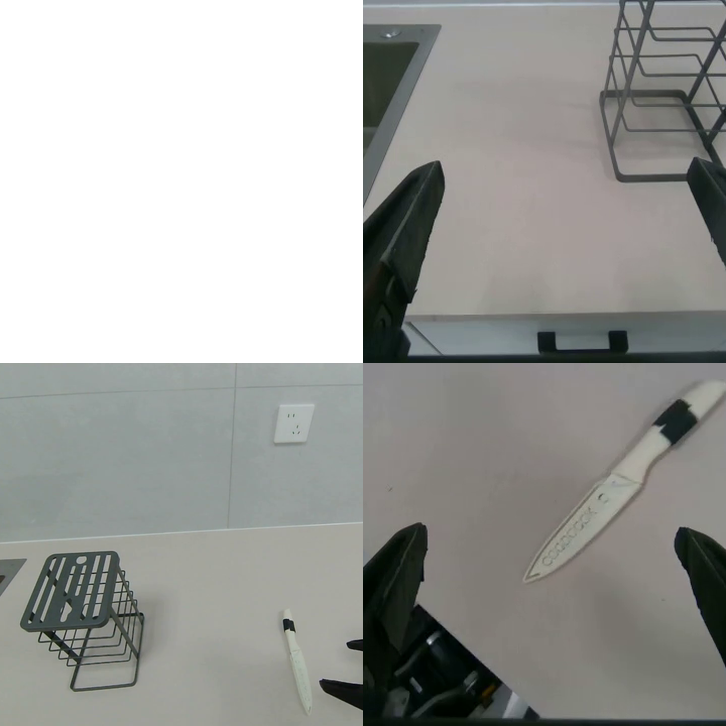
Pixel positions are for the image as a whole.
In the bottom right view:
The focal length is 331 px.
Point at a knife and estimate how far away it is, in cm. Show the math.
Pixel: (621, 482)
Endpoints: (612, 470), (636, 493)
Size in the image = √((636 − 612)² + (493 − 470)²) = 33 px
Physical size ≈ 2.4 cm
Distance from the camera = focal length × physical size / size in the image = 331 × 2.4 / 33 = 24.1 cm
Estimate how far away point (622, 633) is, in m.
0.230
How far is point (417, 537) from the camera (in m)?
0.110
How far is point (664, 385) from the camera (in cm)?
25.0
